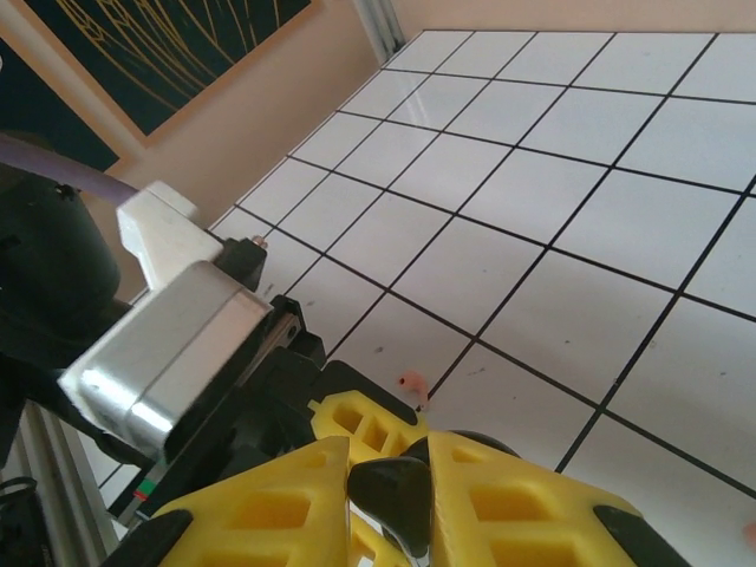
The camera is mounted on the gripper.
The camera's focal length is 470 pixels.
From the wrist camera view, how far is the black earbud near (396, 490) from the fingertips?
Around 7 mm
